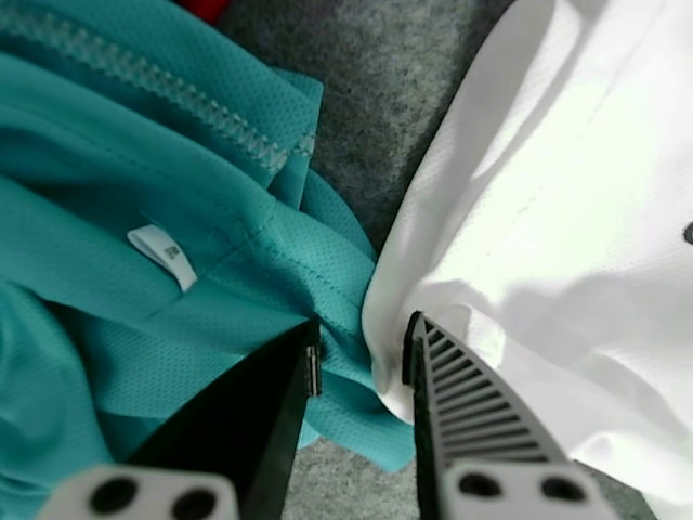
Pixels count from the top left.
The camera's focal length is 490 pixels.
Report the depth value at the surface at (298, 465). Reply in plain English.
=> 0.171 m.
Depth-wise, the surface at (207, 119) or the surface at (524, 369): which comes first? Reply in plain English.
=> The surface at (207, 119), it seems.
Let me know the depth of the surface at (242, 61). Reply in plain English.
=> 0.099 m or so.
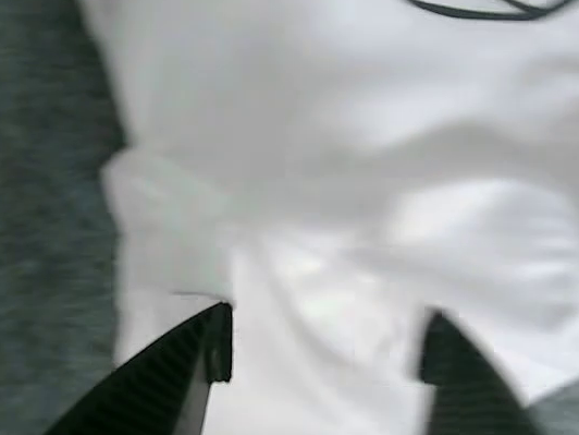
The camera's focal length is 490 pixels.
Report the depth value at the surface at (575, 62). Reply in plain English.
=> 0.183 m.
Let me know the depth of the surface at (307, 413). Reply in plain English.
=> 0.165 m or so.
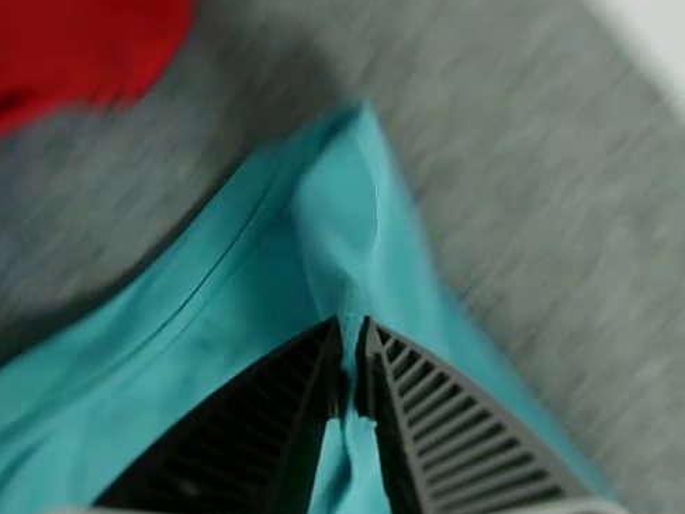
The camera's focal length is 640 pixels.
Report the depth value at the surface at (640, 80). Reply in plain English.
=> 0.258 m.
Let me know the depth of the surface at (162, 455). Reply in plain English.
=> 0.092 m or so.
